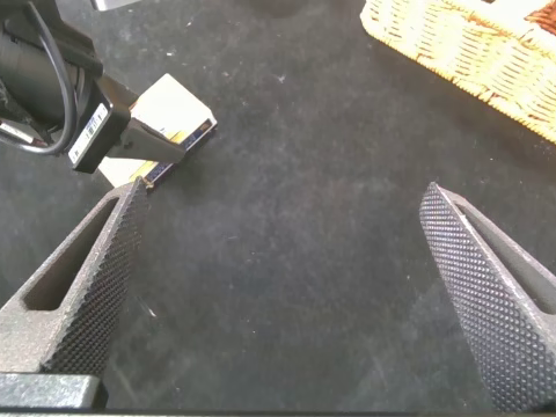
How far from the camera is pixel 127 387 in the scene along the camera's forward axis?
246 mm

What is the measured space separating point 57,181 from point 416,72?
309mm

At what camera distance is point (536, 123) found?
25.8 centimetres

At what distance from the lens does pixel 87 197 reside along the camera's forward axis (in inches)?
11.98

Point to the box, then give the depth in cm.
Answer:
(172,116), 30.0 cm

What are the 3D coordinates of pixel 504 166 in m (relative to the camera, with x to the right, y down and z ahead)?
(0.151, -0.028, 0.259)

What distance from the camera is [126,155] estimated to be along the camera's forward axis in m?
0.259

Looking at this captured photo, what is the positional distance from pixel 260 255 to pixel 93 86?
0.158 meters

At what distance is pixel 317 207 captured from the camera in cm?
26.9

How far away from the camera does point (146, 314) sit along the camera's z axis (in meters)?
0.263

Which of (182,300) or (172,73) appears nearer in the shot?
(182,300)

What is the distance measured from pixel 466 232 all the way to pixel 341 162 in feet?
0.600

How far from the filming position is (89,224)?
0.346ft

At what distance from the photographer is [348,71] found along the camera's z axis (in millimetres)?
306

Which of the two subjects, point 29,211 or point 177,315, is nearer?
point 177,315

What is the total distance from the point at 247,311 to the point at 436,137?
0.592ft

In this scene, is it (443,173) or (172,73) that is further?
(172,73)

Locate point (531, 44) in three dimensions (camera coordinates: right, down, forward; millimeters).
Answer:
(142, -92, 220)
